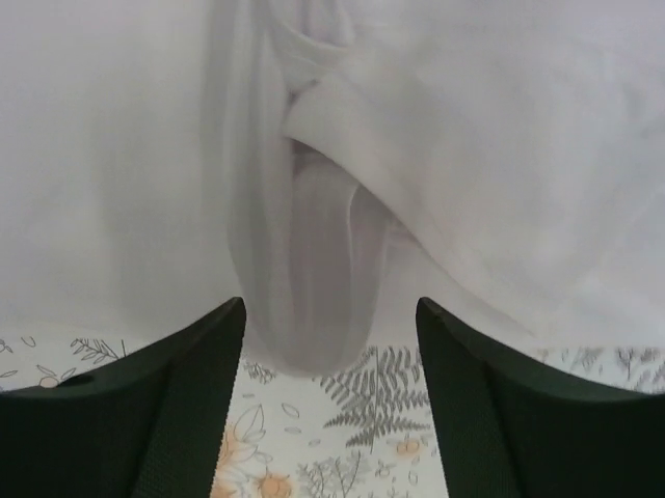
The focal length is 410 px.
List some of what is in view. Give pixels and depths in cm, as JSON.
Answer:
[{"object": "white shirt", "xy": [307, 291], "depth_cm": 18.8}]

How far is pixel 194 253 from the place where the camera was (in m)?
0.187

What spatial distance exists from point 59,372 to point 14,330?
2.9cm

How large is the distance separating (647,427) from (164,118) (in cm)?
17.9

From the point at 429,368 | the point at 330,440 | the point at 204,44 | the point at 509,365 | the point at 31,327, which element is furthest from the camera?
the point at 330,440

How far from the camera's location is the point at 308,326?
0.194 meters

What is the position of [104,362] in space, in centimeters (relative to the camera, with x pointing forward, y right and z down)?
(20.0, -11.3, 5.4)

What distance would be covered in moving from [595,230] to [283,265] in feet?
0.519

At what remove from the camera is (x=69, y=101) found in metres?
0.163

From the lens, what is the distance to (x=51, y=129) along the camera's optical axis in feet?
0.542

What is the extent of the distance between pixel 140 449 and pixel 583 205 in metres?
0.212

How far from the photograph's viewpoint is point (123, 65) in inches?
6.32

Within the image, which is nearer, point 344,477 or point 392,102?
point 392,102

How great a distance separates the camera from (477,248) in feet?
0.660

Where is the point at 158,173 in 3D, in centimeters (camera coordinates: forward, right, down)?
(17.5, -7.5, -3.4)

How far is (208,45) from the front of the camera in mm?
162

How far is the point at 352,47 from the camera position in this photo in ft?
0.547

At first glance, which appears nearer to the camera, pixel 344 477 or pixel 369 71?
pixel 369 71
